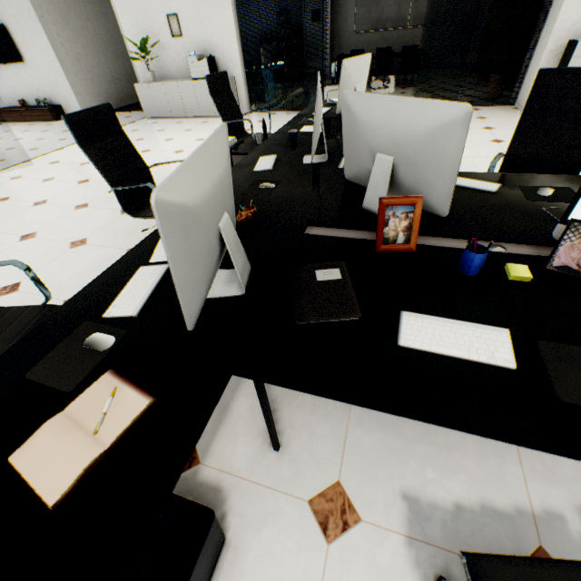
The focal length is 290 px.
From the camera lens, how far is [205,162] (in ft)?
2.80

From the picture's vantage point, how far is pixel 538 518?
1134 millimetres

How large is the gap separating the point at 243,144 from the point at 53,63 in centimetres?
933

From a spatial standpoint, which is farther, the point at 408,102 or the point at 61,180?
the point at 61,180

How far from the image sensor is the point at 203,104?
23.8 ft

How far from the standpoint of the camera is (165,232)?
663 mm

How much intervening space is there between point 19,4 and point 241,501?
40.0ft

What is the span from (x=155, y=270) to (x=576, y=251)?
1.61 meters

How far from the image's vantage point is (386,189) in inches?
54.1

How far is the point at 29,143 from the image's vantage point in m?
6.82

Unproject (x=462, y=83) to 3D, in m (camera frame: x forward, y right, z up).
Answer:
(8.48, 5.02, 6.06)

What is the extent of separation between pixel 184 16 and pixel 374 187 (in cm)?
822

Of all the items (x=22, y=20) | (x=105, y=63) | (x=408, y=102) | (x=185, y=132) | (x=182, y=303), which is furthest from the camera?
(x=105, y=63)

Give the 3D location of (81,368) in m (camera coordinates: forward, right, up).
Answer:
(0.92, -0.66, -0.24)

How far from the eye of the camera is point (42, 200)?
4070 millimetres

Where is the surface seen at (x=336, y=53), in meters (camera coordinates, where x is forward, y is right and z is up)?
(10.93, 1.72, 8.93)

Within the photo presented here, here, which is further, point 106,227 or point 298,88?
point 298,88

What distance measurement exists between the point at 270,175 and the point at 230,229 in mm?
1178

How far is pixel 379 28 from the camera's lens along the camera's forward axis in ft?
33.2

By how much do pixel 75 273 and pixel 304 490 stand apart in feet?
8.69

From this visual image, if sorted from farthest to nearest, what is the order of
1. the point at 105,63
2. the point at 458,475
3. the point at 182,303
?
1. the point at 105,63
2. the point at 458,475
3. the point at 182,303

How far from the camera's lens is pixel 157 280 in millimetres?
1200
